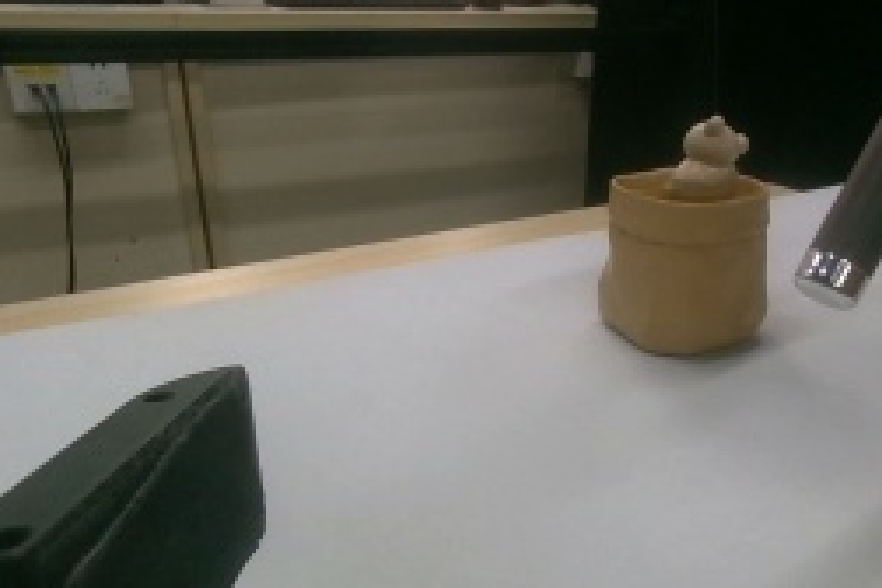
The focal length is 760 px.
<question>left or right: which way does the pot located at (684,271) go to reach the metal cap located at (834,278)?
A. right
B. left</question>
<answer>A.</answer>
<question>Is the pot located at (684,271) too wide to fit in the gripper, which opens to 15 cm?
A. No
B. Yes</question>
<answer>A.</answer>
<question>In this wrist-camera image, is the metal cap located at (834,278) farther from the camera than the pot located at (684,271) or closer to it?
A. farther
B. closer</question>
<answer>B.</answer>
